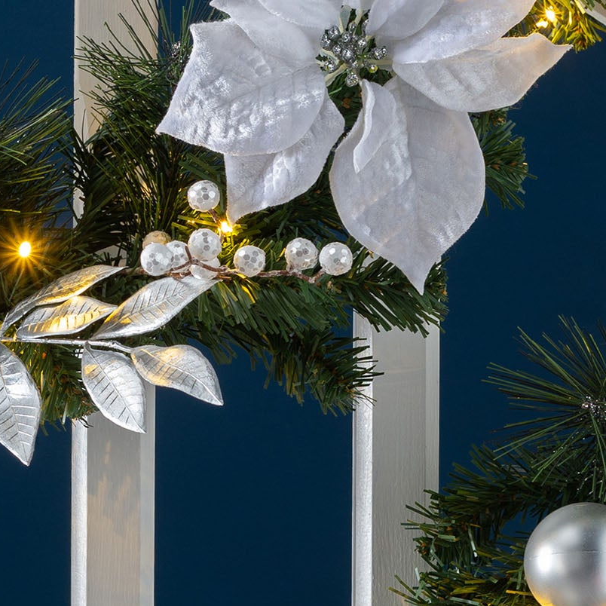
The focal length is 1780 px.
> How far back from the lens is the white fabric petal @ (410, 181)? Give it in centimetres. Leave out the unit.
80.3
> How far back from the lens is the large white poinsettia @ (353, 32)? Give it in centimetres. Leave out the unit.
80.8
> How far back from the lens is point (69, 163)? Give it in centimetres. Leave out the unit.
88.9
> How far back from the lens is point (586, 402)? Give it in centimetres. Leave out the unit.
88.8
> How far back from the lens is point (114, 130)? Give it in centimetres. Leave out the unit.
86.6
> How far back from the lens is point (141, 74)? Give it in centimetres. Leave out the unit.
86.1
